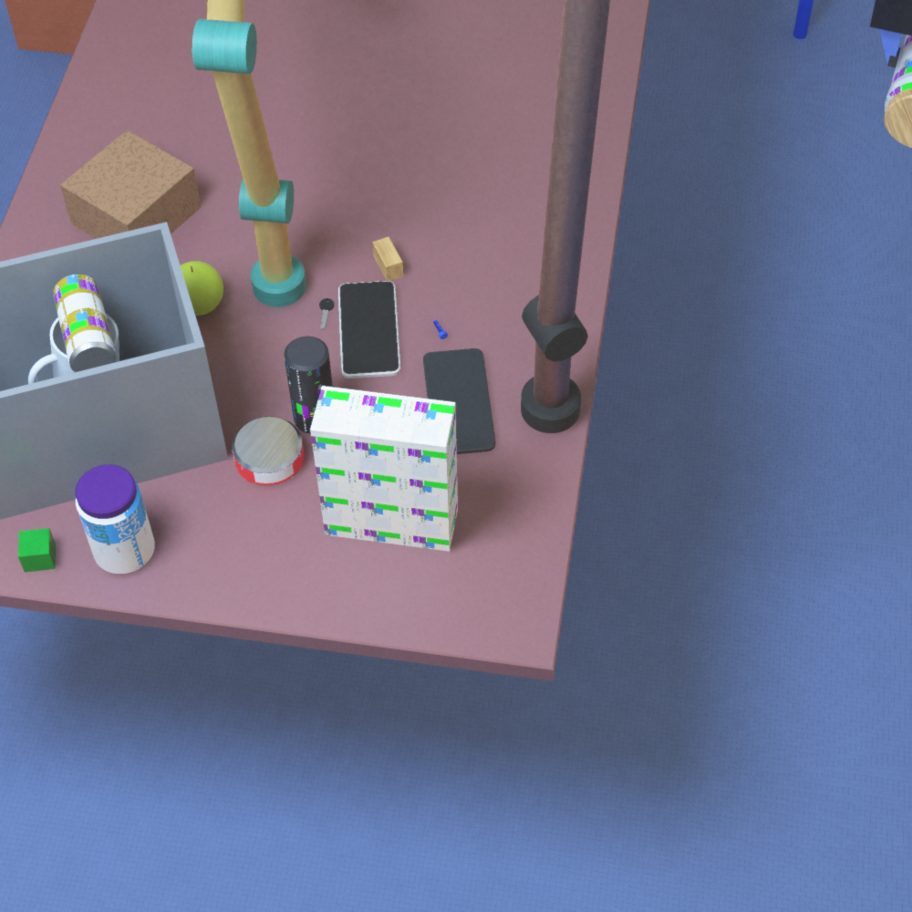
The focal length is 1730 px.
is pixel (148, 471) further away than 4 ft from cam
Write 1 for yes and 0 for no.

1

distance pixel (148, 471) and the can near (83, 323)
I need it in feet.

0.7 ft

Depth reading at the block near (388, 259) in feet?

7.5 ft

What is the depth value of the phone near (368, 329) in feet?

7.3 ft

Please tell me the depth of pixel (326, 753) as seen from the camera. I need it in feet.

8.6 ft

